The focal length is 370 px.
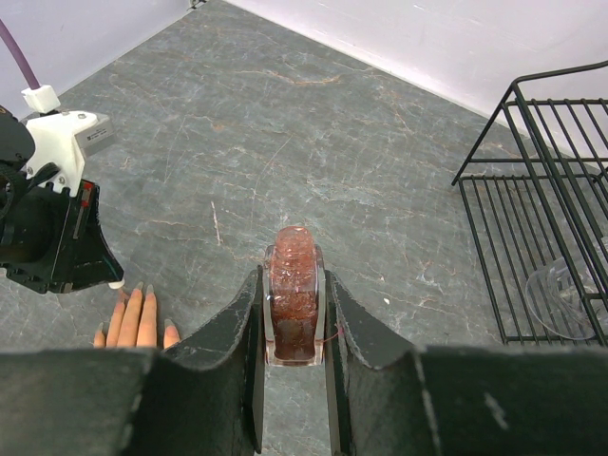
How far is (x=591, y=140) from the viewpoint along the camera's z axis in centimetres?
52.4

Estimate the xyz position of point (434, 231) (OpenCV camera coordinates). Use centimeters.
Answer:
(16.8, 0.3, 46.9)

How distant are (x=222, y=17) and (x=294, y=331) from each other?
75.5 centimetres

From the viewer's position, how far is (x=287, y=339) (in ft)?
0.389

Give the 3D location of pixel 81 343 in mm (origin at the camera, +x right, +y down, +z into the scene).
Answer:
(-240, 124, 399)

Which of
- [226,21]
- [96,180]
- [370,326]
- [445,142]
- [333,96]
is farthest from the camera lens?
[226,21]

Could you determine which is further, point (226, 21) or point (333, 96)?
point (226, 21)

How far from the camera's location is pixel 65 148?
0.286m

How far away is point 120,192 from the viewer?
0.501 meters

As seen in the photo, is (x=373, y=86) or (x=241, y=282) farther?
(x=373, y=86)

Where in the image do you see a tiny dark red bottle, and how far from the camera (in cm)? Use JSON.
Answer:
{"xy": [292, 290], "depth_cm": 11.5}

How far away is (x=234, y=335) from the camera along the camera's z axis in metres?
0.086

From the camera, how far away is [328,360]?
116mm

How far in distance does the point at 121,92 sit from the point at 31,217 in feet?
1.318

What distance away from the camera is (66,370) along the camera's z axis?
0.104 ft

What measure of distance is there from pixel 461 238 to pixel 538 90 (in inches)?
10.50

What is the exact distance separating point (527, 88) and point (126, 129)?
0.601 meters

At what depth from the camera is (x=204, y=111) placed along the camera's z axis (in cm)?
57.9
